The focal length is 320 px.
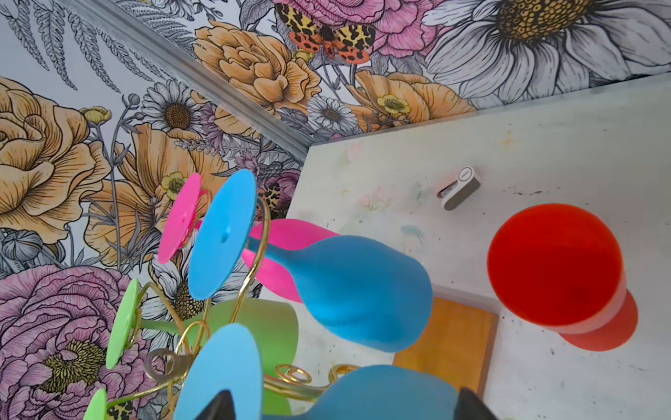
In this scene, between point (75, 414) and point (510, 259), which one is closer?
point (510, 259)

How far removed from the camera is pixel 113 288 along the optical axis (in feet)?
2.15

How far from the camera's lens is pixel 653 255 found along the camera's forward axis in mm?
303

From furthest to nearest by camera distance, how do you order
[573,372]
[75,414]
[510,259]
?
[75,414] > [573,372] > [510,259]

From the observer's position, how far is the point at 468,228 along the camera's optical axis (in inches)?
17.84

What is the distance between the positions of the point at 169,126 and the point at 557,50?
0.71 metres

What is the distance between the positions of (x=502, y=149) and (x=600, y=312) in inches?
12.41

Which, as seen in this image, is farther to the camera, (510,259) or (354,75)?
(354,75)

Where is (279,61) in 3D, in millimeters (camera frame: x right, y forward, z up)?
(-105, 618, 258)

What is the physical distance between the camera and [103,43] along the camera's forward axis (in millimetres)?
636

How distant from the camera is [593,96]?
1.304 feet

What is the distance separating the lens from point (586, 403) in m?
0.30

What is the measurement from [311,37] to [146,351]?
68.0 centimetres

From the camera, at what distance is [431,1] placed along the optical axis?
0.39 meters

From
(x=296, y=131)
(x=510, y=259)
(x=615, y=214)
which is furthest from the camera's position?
(x=296, y=131)

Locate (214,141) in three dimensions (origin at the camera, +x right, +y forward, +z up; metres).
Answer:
(-0.286, 0.774, 0.148)

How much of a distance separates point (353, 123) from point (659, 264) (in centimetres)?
56.1

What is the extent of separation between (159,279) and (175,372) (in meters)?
0.57

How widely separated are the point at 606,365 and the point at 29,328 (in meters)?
0.86

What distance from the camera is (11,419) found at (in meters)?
0.56

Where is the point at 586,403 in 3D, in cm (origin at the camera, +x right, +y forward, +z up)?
(24.4, 29.7, -17.5)

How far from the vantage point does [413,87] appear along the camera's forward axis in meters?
0.55

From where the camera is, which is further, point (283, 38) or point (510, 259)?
point (283, 38)
